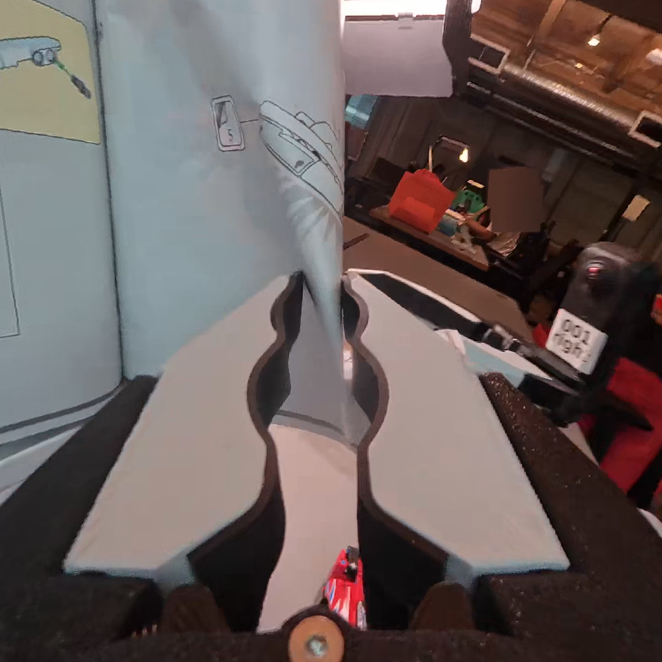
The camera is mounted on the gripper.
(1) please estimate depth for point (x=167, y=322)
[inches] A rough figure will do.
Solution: Point (x=167, y=322) sits about 8 inches away.
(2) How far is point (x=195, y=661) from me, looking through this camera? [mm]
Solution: Estimated at 51 millimeters.
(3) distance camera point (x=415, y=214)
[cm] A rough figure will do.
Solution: 287 centimeters, roughly.
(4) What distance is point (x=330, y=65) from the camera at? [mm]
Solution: Close to 149 millimeters.
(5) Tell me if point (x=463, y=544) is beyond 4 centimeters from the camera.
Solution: yes
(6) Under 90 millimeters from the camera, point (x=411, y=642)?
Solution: yes
